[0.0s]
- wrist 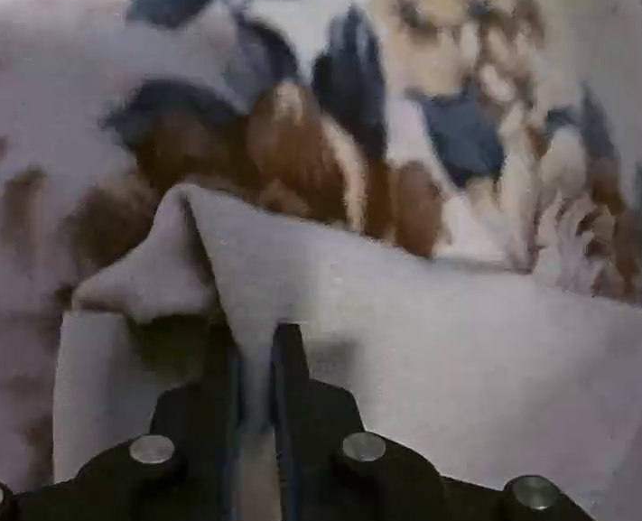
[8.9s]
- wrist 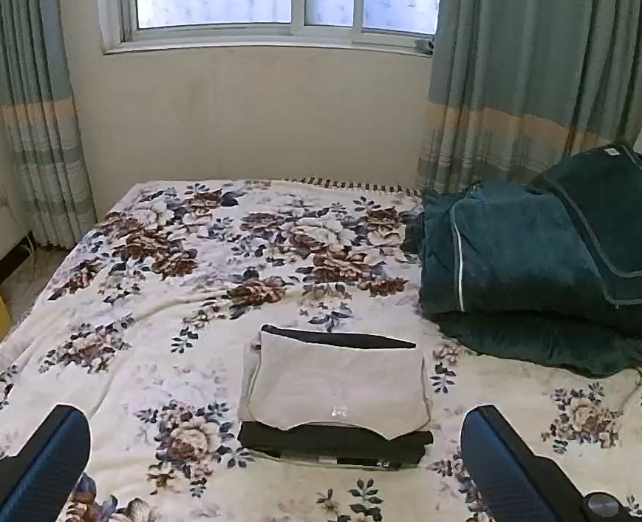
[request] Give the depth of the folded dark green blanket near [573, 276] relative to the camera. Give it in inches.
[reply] 34.3
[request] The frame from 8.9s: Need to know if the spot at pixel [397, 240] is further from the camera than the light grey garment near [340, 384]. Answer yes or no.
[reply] Yes
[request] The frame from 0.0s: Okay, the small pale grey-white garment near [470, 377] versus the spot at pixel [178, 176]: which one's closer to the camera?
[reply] spot at pixel [178, 176]
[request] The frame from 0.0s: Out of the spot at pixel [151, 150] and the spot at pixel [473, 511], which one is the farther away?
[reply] spot at pixel [151, 150]
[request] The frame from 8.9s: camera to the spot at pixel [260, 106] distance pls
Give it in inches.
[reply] 68.2
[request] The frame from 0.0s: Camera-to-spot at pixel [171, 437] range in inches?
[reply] 3.4
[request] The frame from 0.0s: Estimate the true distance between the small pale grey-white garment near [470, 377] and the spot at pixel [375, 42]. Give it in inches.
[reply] 4.7
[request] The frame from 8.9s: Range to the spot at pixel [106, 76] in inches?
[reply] 66.5
